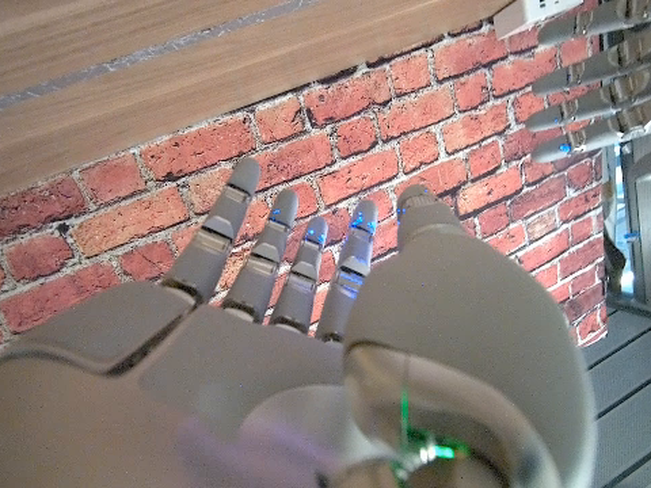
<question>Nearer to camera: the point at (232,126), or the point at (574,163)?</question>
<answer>The point at (232,126).</answer>
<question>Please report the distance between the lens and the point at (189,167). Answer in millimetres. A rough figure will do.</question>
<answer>About 518 mm.</answer>
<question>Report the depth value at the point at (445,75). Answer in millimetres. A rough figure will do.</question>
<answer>About 644 mm.</answer>
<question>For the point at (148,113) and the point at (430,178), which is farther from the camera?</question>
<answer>The point at (430,178).</answer>
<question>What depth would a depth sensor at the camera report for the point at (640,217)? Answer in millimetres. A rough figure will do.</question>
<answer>About 1693 mm.</answer>
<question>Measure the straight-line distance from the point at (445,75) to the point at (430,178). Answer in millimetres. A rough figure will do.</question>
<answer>About 193 mm.</answer>
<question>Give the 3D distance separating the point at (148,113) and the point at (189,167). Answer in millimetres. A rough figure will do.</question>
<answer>About 136 mm.</answer>
